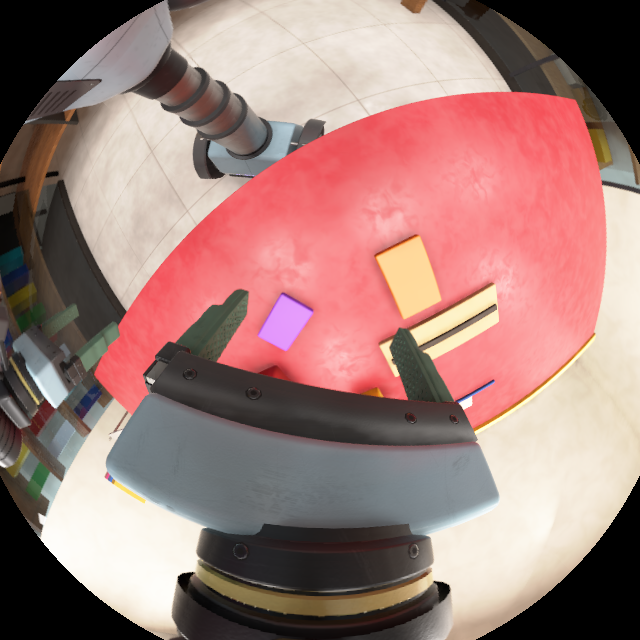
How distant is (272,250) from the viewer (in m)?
0.35

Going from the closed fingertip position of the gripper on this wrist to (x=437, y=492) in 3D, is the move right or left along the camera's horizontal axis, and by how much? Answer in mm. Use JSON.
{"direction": "right", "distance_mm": 28}

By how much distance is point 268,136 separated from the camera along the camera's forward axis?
0.58m

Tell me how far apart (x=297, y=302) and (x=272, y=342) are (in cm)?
10.4

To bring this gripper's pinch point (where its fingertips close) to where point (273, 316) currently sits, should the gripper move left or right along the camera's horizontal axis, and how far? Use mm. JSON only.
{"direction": "left", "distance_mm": 91}

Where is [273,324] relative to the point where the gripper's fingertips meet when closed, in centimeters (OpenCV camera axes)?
(-9.3, 0.8, 25.6)

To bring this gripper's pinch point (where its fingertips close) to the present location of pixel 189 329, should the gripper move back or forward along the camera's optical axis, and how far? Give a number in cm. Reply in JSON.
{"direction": "back", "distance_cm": 6.3}

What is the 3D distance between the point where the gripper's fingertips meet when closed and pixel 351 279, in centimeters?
24.2

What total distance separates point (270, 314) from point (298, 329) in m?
0.06

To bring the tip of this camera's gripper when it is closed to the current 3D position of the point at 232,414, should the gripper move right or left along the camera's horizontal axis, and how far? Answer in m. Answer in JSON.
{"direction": "left", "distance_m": 0.025}

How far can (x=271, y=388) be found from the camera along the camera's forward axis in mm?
60

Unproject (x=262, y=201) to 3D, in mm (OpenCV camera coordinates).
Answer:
(-96, -198, 313)

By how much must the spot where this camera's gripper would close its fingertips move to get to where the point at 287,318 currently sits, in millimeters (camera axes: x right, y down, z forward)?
(-64, -3, 249)

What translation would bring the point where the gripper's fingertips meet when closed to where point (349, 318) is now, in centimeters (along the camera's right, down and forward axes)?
(5.5, -0.4, 26.2)

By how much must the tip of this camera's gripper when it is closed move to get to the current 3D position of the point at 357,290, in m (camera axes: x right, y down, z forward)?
(0.066, -0.055, 0.234)

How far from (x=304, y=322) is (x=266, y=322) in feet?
0.24

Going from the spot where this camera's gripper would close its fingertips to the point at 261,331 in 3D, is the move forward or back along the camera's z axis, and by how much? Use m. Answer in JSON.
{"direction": "forward", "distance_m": 0.264}

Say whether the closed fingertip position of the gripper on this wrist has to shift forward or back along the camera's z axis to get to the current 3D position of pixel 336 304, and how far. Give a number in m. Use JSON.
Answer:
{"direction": "forward", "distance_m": 0.249}

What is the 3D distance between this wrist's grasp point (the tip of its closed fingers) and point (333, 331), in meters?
0.28

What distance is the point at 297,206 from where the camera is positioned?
317 millimetres
